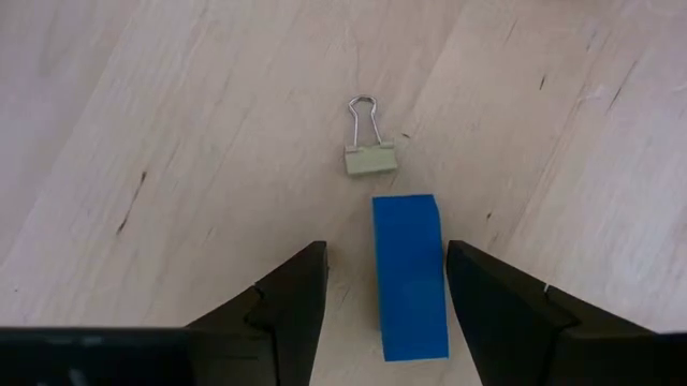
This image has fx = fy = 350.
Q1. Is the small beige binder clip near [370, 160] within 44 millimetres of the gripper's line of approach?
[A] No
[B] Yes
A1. [B] Yes

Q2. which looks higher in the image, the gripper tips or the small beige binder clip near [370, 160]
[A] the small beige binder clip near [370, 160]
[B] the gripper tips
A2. [A] the small beige binder clip near [370, 160]

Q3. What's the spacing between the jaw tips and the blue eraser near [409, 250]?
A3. 12 millimetres

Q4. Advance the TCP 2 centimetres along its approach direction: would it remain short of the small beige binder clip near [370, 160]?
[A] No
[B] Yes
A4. [A] No

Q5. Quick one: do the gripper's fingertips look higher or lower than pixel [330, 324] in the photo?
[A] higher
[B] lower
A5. [A] higher

